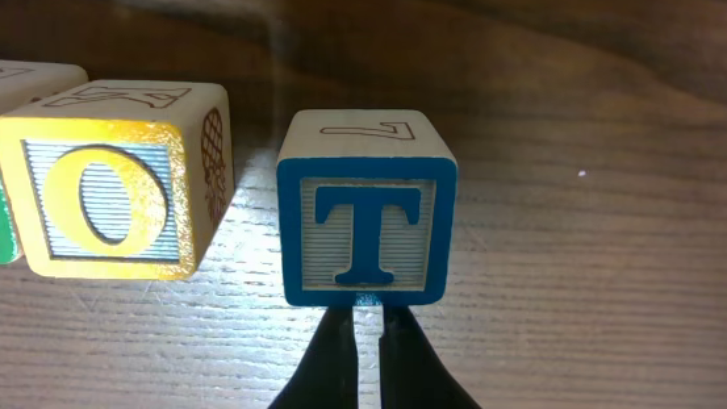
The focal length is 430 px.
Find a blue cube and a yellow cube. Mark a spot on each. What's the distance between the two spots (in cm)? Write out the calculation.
Blue cube: at (367, 165), depth ≈ 6.9 cm
Yellow cube: at (113, 151), depth ≈ 6.7 cm
Gap across the image ≈ 4.0 cm
Depth gap = 6.9 − 6.7 = 0.2 cm
Distance = √(gap across the image² + depth gap²) = √(4.0² + 0.2²) = 4.0 cm
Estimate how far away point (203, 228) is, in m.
0.079
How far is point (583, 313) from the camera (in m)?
0.121
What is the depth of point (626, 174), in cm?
10.5
